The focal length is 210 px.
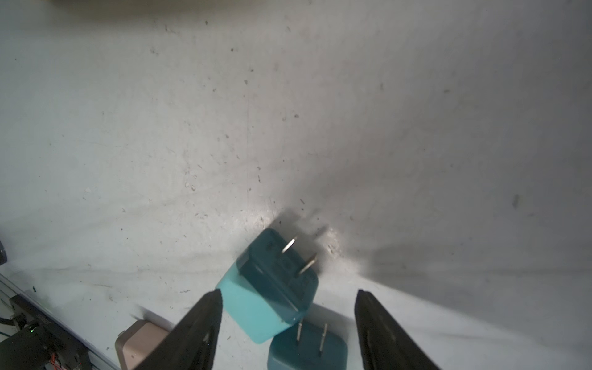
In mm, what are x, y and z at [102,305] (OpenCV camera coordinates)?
(-208, 126, 231)

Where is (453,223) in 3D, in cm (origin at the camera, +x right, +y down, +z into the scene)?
(6.9, 1.5, 8.7)

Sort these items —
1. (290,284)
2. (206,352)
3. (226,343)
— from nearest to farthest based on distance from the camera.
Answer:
(206,352)
(290,284)
(226,343)

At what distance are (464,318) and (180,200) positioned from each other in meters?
0.17

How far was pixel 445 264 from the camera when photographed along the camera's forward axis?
92 millimetres

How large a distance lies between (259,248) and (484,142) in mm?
102

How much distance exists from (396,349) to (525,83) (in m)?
0.09

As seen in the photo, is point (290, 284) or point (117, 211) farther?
point (117, 211)

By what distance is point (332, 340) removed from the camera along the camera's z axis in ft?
0.39

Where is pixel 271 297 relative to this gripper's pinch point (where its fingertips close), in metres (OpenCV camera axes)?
(-0.009, 0.000, 0.005)

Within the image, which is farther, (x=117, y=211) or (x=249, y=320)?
(x=117, y=211)

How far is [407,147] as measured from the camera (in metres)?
0.09

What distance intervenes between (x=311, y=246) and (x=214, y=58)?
105 mm

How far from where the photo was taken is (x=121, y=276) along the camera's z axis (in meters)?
0.20

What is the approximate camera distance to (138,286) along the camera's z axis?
192mm

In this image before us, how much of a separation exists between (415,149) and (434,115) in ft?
0.04

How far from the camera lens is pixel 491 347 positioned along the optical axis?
0.09 m

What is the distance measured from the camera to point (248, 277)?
0.10 m

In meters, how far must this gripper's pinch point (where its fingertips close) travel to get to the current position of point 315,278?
0.02

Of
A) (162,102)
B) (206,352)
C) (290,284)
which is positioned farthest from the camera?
(162,102)

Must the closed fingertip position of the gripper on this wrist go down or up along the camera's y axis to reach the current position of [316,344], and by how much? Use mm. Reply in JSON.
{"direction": "down", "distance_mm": 33}

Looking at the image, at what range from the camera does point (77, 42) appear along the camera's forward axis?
14.0cm

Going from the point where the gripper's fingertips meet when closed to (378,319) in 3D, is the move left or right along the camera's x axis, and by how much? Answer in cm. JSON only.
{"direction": "right", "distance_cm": 3.4}

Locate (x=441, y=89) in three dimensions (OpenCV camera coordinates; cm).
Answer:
(5.7, -3.3, 7.7)

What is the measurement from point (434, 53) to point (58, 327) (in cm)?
49.6

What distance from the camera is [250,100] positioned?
0.343ft

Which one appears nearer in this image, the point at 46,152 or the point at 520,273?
the point at 520,273
